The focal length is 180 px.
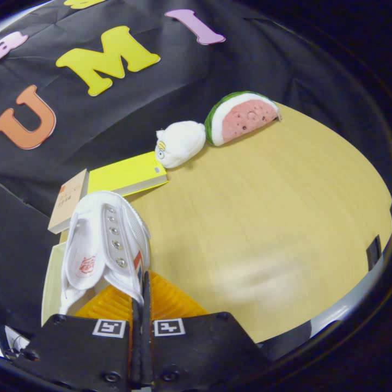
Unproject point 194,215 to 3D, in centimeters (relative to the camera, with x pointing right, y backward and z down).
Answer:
(-0.4, -45.6, 5.7)

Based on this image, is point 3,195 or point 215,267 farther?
point 3,195

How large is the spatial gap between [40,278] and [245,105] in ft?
4.53

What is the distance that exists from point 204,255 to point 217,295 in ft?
0.36

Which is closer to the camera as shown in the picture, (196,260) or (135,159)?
(196,260)

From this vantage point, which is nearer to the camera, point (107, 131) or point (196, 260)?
point (196, 260)

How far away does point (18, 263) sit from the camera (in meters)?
0.50

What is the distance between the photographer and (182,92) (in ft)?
2.13

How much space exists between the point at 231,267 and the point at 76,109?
2.760ft

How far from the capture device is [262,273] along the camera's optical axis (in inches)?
11.91

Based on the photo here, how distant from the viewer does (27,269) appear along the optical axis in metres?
0.54

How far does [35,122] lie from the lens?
46.5 centimetres

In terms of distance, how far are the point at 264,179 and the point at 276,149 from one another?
141mm

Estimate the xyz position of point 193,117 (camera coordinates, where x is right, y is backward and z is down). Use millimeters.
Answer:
(11, -756, -418)

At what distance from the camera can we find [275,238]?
0.34 metres

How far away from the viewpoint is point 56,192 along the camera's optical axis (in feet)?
2.50

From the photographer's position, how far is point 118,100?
0.58m

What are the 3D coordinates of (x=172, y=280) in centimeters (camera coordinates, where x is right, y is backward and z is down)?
(-4.2, -35.3, 21.9)

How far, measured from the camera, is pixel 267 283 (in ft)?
0.93

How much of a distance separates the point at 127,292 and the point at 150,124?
778mm

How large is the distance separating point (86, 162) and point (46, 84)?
20.01 inches
